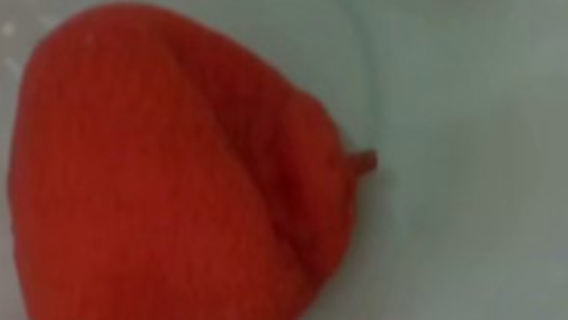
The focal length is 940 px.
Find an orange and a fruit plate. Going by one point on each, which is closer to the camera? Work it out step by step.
Orange: at (169, 193), depth ≈ 18.9 cm
Fruit plate: at (520, 16), depth ≈ 21.1 cm
Comparison: 18.9 < 21.1
Closer: orange
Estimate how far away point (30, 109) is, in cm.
19.7
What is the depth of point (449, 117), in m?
0.233
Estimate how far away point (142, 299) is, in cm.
19.0
